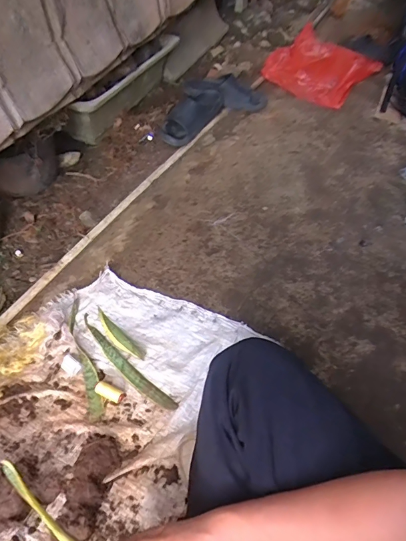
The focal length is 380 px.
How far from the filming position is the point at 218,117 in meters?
1.26

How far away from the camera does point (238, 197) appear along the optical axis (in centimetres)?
109.7

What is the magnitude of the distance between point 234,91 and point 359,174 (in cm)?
49.4

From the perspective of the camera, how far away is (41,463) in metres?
0.66

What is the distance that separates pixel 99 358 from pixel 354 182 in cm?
91.5

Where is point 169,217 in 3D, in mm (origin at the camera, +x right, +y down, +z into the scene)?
(-90, -145, 1033)

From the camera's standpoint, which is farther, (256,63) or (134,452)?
(256,63)

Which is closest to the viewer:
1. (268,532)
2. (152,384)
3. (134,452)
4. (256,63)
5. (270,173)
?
(268,532)

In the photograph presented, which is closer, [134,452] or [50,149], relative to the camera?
[134,452]

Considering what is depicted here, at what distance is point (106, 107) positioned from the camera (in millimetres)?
1075

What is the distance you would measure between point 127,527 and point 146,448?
12.1cm

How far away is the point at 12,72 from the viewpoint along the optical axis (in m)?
0.71

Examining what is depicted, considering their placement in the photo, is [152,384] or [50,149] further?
[50,149]

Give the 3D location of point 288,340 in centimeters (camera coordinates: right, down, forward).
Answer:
(18.8, 15.4, 82.7)

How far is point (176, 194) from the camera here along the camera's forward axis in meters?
1.08

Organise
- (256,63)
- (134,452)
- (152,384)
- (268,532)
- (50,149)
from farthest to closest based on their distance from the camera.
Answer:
(256,63) > (50,149) > (152,384) > (134,452) > (268,532)

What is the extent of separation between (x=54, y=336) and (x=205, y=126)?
2.642 ft

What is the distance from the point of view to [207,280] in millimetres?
915

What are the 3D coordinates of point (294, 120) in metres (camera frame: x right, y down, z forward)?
(0.316, -0.519, 1.308)

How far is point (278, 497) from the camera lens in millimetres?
430

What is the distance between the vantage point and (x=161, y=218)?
3.376 ft

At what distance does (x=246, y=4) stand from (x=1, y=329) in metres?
1.46

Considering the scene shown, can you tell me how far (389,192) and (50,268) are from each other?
1001 millimetres
